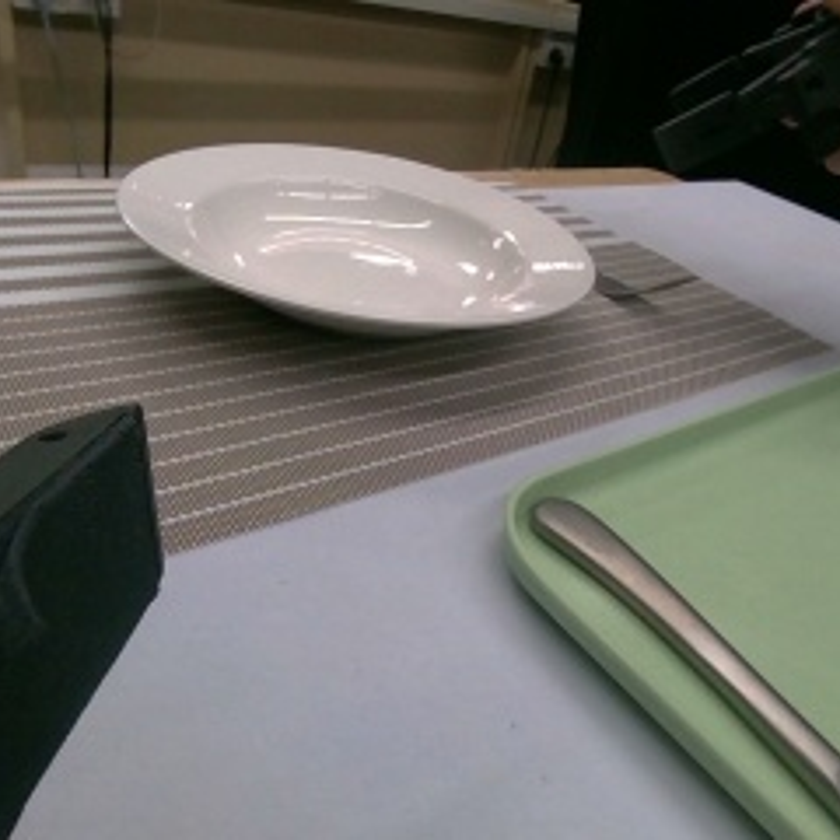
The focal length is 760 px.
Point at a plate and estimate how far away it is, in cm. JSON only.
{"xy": [362, 239], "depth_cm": 39.8}
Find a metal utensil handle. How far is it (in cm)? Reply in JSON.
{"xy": [565, 519], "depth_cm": 23.2}
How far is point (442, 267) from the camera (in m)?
0.390
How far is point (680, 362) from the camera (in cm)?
36.8
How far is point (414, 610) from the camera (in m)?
0.203
